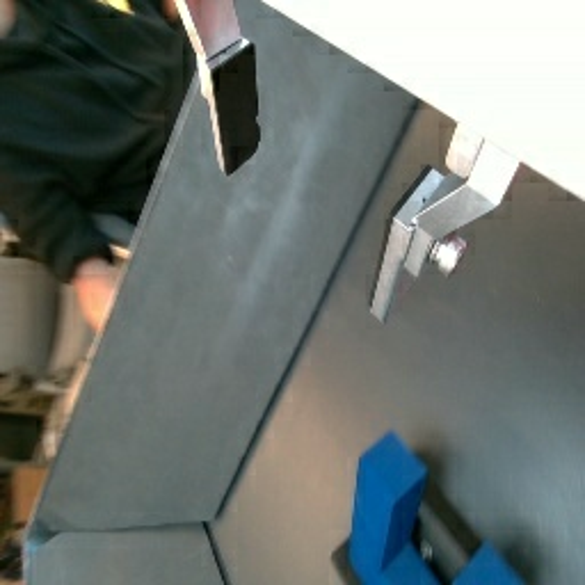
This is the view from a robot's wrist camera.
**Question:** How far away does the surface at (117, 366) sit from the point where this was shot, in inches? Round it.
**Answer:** Somewhere near 17 in.

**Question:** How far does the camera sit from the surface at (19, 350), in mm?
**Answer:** The depth is 1613 mm.

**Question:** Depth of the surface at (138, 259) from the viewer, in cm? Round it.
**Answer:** Depth: 41 cm.

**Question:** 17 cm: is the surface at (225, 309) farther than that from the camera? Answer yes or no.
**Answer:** Yes.

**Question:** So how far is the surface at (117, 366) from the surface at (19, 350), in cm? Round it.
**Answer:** Close to 157 cm.

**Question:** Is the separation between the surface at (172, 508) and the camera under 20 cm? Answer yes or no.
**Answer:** No.

